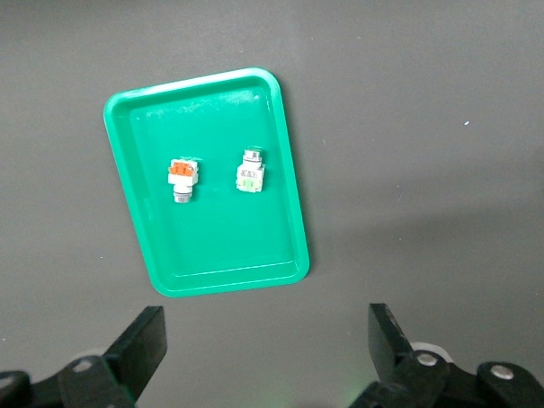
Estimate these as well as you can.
the green tray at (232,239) depth along approach from the gripper tips (cm)	40.8
the green tray left/right of gripper	left
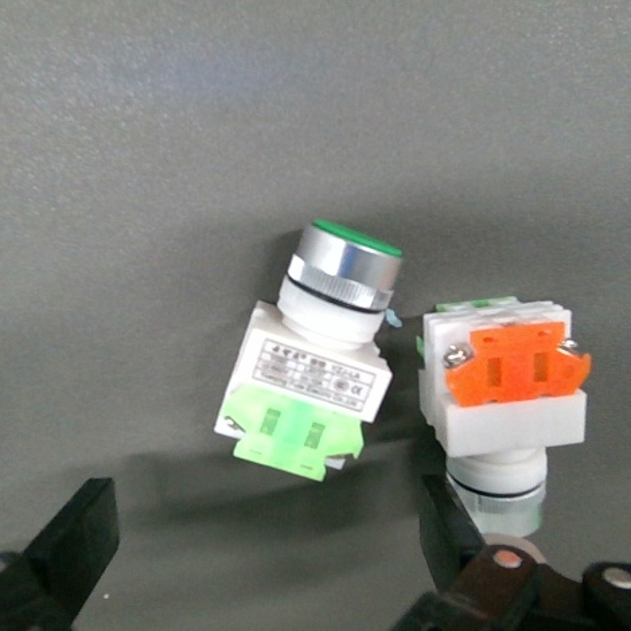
the orange-block switch left/right of gripper	right
